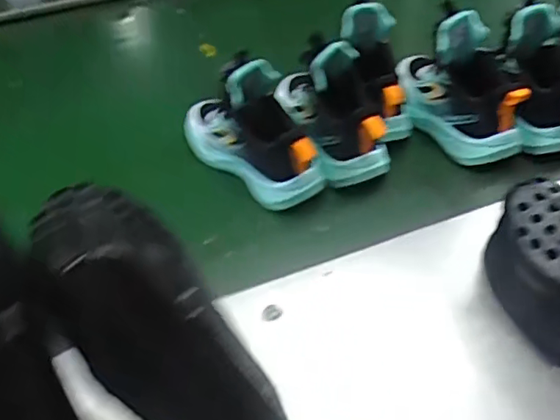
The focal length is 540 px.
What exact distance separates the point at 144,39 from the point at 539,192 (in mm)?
769

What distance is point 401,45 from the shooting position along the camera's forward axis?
730 millimetres

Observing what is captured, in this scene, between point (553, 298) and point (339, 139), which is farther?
point (339, 139)

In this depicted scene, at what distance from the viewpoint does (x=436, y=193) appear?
1.943 feet

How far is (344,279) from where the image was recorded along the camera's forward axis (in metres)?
0.486

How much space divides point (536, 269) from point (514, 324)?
55mm

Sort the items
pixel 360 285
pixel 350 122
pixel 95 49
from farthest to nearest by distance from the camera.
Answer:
pixel 95 49 > pixel 350 122 > pixel 360 285

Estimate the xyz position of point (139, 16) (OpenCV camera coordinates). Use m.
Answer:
(-0.246, -0.339, 0.950)

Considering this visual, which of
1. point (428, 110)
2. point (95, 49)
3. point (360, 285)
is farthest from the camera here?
point (95, 49)

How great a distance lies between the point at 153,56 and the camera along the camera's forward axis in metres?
1.001

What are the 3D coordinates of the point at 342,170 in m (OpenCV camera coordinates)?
(0.066, -0.041, 0.571)

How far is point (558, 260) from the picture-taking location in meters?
0.388

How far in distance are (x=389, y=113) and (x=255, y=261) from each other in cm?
22.2

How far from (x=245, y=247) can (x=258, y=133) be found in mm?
117

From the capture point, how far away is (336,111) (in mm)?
555

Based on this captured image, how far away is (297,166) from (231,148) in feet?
0.316

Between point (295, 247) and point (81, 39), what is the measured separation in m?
0.601

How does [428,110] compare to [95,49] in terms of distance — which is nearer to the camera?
[428,110]

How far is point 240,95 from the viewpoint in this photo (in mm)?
533

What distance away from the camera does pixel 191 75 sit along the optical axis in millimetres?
1015

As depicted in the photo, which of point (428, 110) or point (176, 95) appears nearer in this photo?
point (428, 110)

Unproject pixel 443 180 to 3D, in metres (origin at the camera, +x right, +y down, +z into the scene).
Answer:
(0.181, -0.032, 0.601)

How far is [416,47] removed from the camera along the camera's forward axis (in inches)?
27.77
